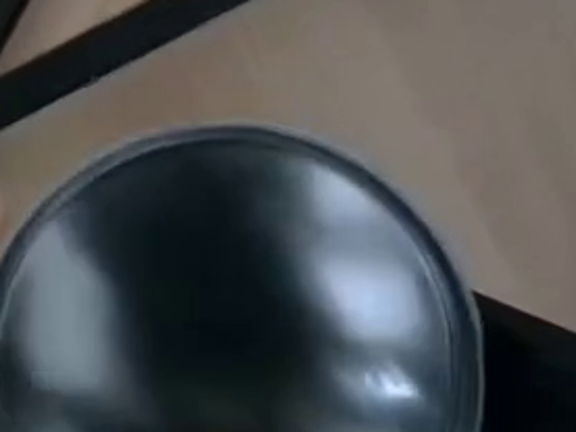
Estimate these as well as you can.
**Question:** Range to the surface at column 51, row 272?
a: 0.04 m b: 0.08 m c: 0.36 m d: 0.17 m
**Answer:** b

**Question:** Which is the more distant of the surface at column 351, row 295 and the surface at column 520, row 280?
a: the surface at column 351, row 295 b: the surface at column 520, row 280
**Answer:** b

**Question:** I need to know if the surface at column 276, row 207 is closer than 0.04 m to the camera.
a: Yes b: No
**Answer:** b

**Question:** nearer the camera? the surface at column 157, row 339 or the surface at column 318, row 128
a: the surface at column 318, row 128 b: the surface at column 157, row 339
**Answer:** b

